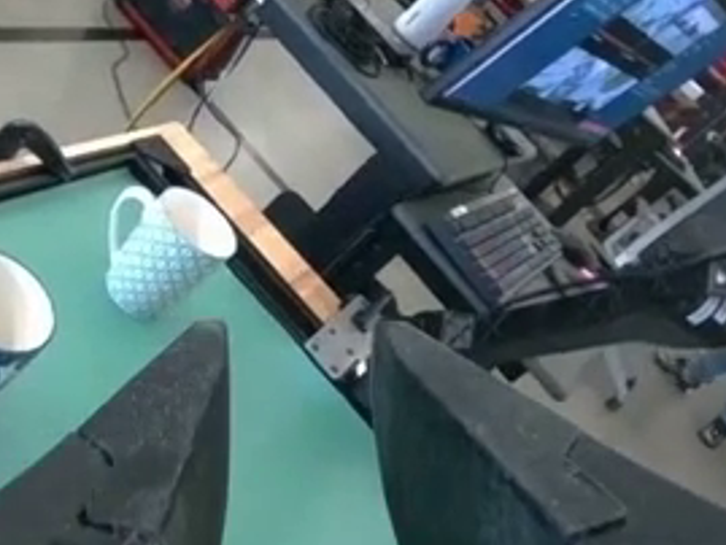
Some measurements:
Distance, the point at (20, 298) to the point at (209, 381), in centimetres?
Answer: 50.1 centimetres
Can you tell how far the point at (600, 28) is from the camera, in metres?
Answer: 1.181 metres
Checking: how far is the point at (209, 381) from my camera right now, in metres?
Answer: 0.085 metres
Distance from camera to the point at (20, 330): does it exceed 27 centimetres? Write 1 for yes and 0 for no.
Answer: 1
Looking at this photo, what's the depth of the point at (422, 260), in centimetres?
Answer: 126.0 centimetres
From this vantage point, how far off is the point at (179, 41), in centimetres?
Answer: 310.0 centimetres
